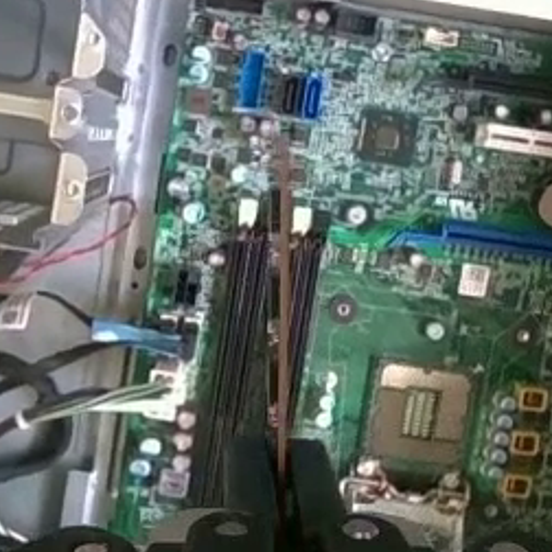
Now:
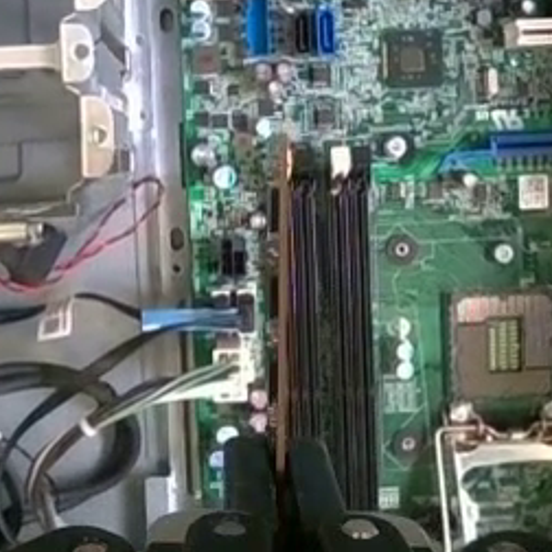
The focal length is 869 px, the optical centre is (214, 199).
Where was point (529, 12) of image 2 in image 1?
[501, 116]
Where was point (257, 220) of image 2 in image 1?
[216, 257]
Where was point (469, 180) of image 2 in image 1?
[417, 259]
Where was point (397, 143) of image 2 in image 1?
[358, 212]
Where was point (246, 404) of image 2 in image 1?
[172, 423]
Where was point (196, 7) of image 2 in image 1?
[198, 52]
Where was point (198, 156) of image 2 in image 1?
[173, 188]
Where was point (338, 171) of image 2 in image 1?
[297, 229]
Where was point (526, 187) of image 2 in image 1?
[468, 275]
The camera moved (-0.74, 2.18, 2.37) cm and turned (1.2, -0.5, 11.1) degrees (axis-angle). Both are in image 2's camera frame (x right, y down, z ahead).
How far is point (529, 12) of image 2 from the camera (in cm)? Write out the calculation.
Same point in image 1: (501, 116)
Lens distortion: small
Corrected for the turn = (501, 116) rotated by (-1.2, 0.5, -11.1) degrees = (489, 80)
Parallax in y = 80 - 12 = 68 px
Pixels from centre = 80 - 199 = -119 px
Depth = (focal length * move down - pixels from centre * move ahead) / parallax = (869 * 2.18 - (-119) * 2.37) / 68 = (1894.42 - (-282.03)) / 68 = 2176.45 / 68 = 32.0 cm
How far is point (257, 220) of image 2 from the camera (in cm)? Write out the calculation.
Same point in image 1: (216, 257)
Lens distortion: small
Corrected for the turn = (216, 257) rotated by (-1.2, 0.5, -11.1) degrees = (236, 273)
Parallax in y = 273 - 220 = 53 px
Pixels from centre = 273 - 199 = 74 px
Depth = (focal length * move down - pixels from centre * move ahead) / parallax = (869 * 2.18 - 74 * 2.37) / 53 = (1894.42 - 175.38) / 53 = 1719.04 / 53 = 32.4 cm
